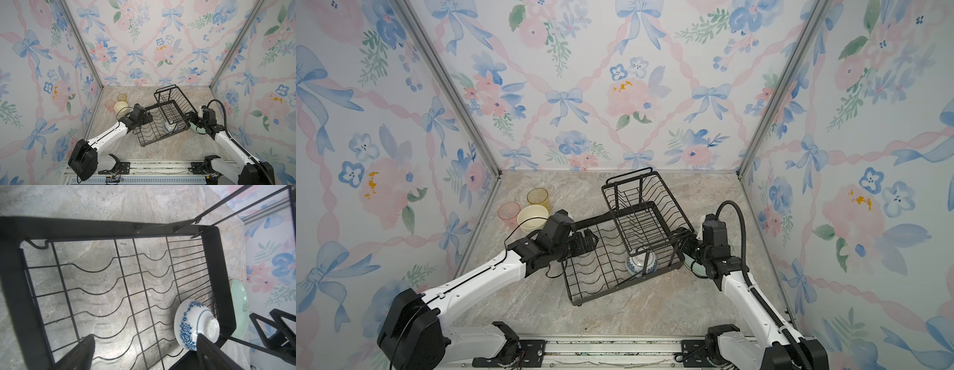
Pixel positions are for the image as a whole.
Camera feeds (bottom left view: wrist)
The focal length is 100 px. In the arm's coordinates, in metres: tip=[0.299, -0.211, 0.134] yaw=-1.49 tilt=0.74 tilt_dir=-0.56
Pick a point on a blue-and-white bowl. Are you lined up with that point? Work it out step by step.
Blue-and-white bowl: at (192, 322)
Where the gripper would land if lowered straight down: (113, 315)
Error right in the picture ≈ 0.153 m
Error up in the picture ≈ -0.021 m
Picture right, in the arm's axes = (cos(yaw), sin(yaw)) = (cos(-1.49), sin(-1.49)) = (0.081, -0.997)
Picture up, in the arm's axes = (-sin(yaw), cos(yaw)) = (0.997, 0.081)
Move = error right * picture right + error up * picture up = 0.153 * (0.081, -0.997) + (-0.021) * (0.997, 0.081) = (-0.009, -0.154) m
Target = tip + move = (0.299, -0.211) + (-0.009, -0.154) = (0.290, -0.365) m
Distance to move = sqrt((-0.009)^2 + (-0.154)^2) = 0.154 m
Lined up (within 0.02 m)? 0.154 >= 0.02, so no
